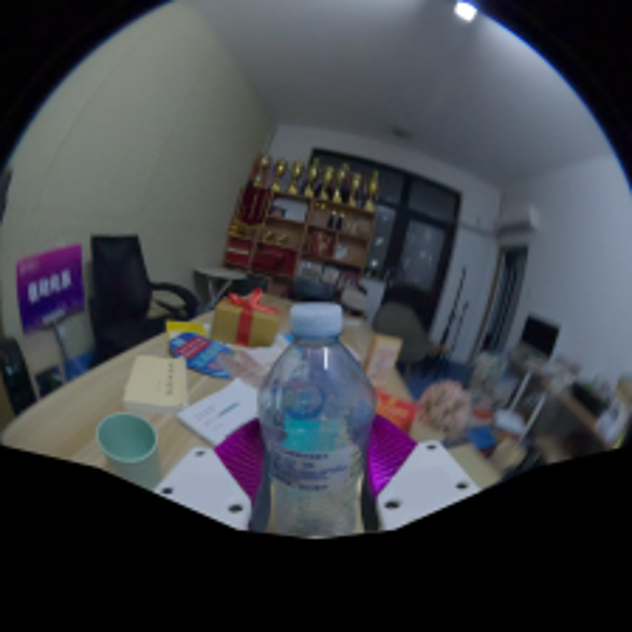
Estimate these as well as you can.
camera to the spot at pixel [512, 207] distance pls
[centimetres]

Its depth is about 250.5 cm.

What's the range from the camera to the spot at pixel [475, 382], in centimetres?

About 191.8 cm.

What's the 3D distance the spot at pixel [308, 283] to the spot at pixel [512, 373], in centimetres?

Roughly 261.2 cm.

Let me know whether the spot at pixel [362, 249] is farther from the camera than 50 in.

yes

